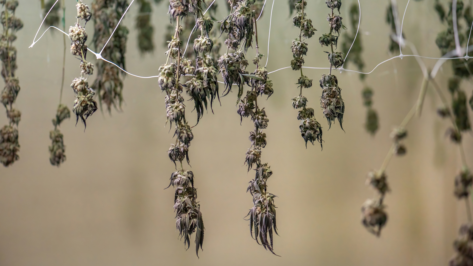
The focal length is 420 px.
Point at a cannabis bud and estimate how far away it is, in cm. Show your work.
Pixel: (331, 99)
Endpoints: (327, 75), (342, 128)
Apparent size = sqrt((342 - 327)**2 + (128 - 75)**2) = 55 px
Actual size ~ 7.9 cm
Distance from the camera = focal length * actual size / apparent size = 420 * 7.9 / 55 = 60.3 cm
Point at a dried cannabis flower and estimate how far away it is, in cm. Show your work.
Pixel: (187, 207)
Endpoints: (170, 155), (196, 252)
Apparent size = sqrt((196 - 170)**2 + (252 - 155)**2) = 100 px
Actual size ~ 13.8 cm
Distance from the camera = focal length * actual size / apparent size = 420 * 13.8 / 100 = 58.0 cm
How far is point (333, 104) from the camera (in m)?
0.593
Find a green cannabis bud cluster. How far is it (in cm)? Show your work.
Pixel: (254, 158)
Endpoints: (256, 58), (267, 249)
Apparent size = sqrt((267 - 256)**2 + (249 - 58)**2) = 191 px
Actual size ~ 27.6 cm
Distance from the camera = focal length * actual size / apparent size = 420 * 27.6 / 191 = 60.7 cm
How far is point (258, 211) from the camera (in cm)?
59.5
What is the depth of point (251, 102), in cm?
59.7
